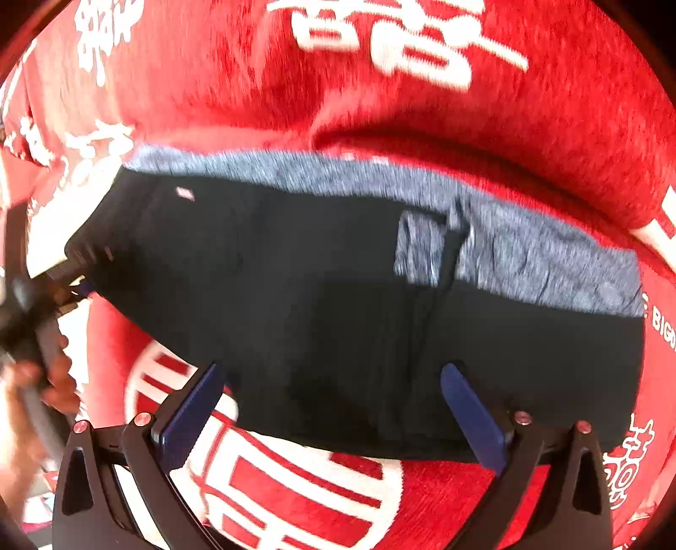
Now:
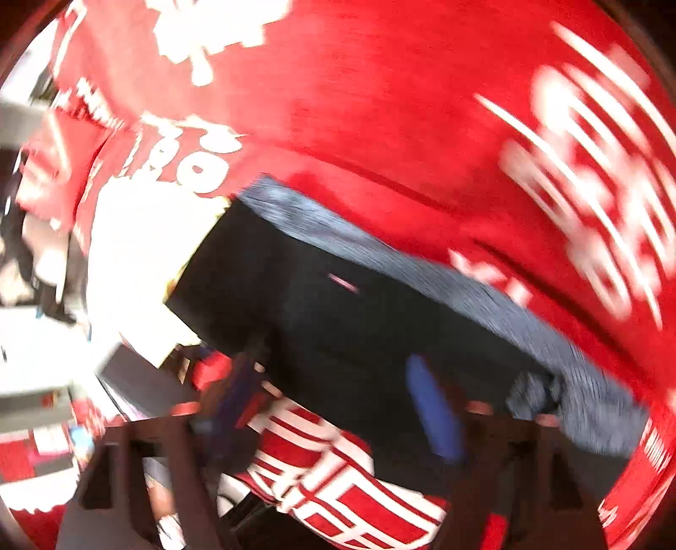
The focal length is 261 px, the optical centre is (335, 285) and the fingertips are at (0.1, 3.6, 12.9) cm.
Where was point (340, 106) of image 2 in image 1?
[178, 61]
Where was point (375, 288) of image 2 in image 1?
[205, 189]
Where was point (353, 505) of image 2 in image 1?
[250, 490]
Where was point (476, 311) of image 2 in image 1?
[316, 181]
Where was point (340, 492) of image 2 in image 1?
[230, 472]
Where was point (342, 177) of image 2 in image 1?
[199, 131]
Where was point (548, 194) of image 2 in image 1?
[331, 32]
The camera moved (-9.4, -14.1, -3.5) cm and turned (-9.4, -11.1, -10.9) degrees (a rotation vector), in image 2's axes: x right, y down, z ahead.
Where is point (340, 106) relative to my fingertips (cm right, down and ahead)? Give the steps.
Match in image 1: (178, 61)
Lens distortion: too large to triangulate
Depth by eye: about 16.8 cm
Right of the camera: about 0.4 cm
Down from the camera: about -13.9 cm
From the fingertips = (right, down, depth) - fingertips = (0.4, -13.9, 16.8) - (0.1, 3.6, 12.9) = (0.3, -17.5, 3.9) cm
If I closed now, would that point be between the fingertips? no
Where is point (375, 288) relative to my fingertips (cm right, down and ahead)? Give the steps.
Match in image 1: (205, 189)
Lens distortion: too large to triangulate
Depth by eye: about 24.6 cm
Right of the camera = (x - centre x) * depth / focal length = (375 - 335) * 24.6 / 261 = 3.8 cm
Down from the camera = (y - centre y) * depth / focal length = (288 - 285) * 24.6 / 261 = 0.3 cm
From the fingertips = (right, down, depth) - fingertips = (3.8, 0.3, 24.6) - (0.1, 3.6, 12.9) = (3.7, -3.3, 11.7) cm
If I closed now, would that point be between the fingertips? no
